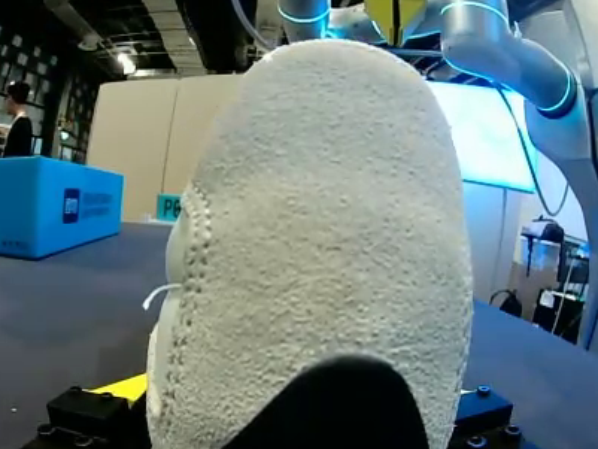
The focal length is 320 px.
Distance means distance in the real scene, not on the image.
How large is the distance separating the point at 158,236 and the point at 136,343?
0.566m

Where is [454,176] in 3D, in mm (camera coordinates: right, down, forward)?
(37, -12, 69)

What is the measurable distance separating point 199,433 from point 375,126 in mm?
76

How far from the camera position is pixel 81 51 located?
4.436 meters

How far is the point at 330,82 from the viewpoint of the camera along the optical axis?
6.6 cm

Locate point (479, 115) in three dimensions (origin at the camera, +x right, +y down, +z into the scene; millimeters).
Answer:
(1115, -695, 1643)

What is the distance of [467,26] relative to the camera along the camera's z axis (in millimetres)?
363

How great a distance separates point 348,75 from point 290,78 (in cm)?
1.3

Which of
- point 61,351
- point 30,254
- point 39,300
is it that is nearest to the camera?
point 61,351

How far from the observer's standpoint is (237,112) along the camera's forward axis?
0.218ft

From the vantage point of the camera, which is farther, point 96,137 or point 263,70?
point 96,137

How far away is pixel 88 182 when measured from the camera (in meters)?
0.474

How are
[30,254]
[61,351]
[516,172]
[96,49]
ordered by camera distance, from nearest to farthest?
1. [61,351]
2. [30,254]
3. [516,172]
4. [96,49]

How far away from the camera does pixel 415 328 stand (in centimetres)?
5.8

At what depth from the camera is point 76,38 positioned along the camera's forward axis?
13.186 feet

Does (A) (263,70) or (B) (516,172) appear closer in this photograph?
(A) (263,70)

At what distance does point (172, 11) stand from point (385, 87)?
5.594 metres

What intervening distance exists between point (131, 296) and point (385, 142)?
0.916 feet

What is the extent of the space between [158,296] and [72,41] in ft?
21.857

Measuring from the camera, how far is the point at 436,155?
0.223ft

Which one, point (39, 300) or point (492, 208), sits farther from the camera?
point (492, 208)

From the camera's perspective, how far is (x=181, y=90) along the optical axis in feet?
7.491

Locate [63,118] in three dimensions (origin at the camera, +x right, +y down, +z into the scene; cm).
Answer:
(-440.5, -216.0, 452.8)
